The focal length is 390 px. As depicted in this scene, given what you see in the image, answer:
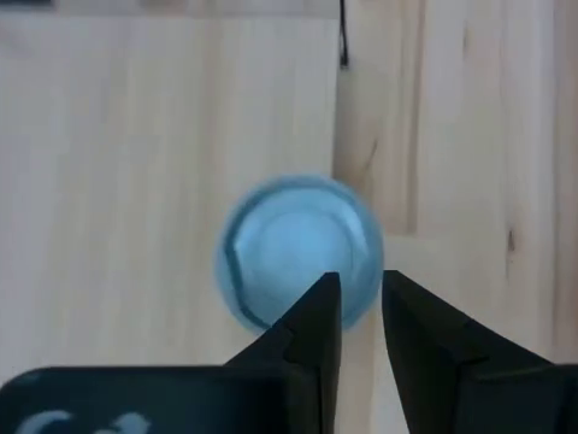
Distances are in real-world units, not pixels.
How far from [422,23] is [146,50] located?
0.153 m

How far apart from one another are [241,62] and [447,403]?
6.85 inches

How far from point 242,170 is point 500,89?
5.96 inches

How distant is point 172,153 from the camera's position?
19.3 cm

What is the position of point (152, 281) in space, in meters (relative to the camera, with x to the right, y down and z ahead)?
(-0.064, 0.030, 0.188)

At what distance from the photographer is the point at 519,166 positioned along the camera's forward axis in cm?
20.5

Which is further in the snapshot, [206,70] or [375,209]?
[375,209]

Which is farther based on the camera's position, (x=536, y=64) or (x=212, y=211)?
(x=536, y=64)

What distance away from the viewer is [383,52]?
8.83 inches

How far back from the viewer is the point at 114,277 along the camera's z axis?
0.192m

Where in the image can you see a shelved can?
[295,252]

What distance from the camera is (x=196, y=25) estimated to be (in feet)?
0.647

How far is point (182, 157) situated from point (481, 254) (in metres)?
0.163

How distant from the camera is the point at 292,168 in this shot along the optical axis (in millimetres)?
181

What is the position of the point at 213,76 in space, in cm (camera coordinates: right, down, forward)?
(-3.6, -6.8, 19.3)

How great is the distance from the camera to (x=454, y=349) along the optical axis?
0.061 m

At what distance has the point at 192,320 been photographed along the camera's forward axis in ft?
0.600
